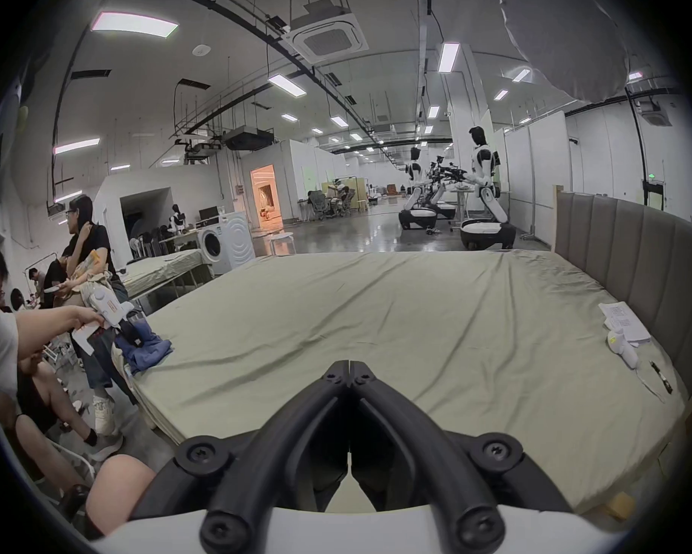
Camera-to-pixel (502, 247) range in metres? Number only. 2.14
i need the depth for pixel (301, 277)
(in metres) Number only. 0.97
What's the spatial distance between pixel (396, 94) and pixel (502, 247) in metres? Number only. 7.98
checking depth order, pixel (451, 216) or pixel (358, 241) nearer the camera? pixel (358, 241)
